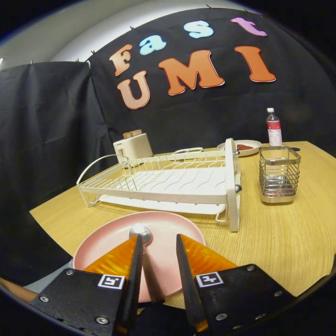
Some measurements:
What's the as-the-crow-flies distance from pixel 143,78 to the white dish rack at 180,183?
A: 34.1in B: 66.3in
A
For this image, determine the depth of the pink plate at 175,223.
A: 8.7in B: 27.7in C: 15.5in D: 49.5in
A
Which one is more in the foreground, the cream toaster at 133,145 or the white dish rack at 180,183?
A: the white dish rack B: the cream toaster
A
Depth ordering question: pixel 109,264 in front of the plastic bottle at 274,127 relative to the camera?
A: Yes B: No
A
